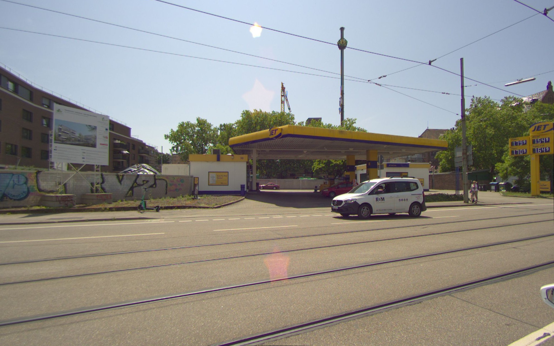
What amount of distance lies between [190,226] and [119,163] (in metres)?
79.6

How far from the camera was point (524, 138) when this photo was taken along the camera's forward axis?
107 feet

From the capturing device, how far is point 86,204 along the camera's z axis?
15.0 metres

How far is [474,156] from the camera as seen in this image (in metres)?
54.4

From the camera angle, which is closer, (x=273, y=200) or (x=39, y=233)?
(x=39, y=233)

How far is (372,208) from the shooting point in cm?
1262

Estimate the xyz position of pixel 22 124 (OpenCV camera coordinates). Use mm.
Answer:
(-41316, -7788, 45719)

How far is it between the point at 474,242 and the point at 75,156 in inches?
749

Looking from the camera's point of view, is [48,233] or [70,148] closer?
[48,233]

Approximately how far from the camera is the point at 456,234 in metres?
8.20

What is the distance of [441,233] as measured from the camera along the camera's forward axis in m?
8.57

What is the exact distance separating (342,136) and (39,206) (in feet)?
66.2

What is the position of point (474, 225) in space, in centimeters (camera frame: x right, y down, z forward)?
(690, 172, 1005)

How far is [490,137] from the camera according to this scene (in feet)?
176

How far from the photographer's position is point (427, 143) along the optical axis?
27.4 meters

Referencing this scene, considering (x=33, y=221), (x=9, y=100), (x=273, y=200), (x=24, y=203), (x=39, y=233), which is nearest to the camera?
(x=39, y=233)

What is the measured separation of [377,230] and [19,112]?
5814 centimetres

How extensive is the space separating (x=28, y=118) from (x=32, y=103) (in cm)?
261

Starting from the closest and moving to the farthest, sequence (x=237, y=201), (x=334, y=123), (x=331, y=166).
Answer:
1. (x=237, y=201)
2. (x=331, y=166)
3. (x=334, y=123)

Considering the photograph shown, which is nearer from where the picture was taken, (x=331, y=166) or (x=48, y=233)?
(x=48, y=233)

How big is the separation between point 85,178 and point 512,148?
42954mm

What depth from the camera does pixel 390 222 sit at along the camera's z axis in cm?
1078

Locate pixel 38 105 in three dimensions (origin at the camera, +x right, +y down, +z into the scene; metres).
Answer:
(-42.25, -11.81, 49.86)
